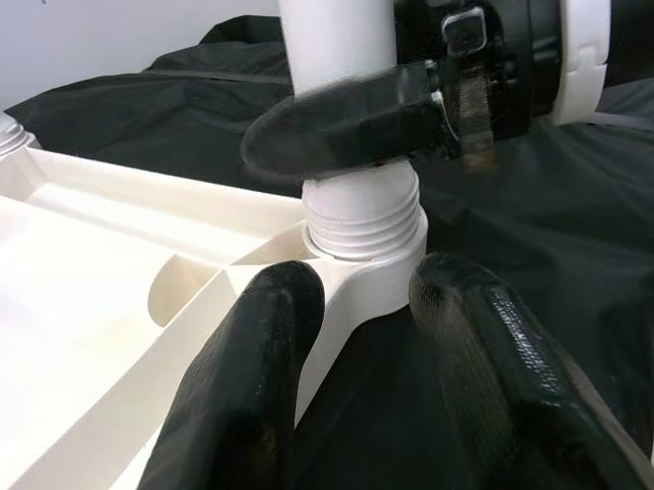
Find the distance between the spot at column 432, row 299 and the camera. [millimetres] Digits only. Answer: 82
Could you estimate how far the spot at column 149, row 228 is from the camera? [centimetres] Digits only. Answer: 26.0
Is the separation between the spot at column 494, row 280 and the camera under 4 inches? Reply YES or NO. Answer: YES
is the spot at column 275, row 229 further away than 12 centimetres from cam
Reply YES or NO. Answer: YES
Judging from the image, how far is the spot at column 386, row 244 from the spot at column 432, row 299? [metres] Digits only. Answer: 0.092
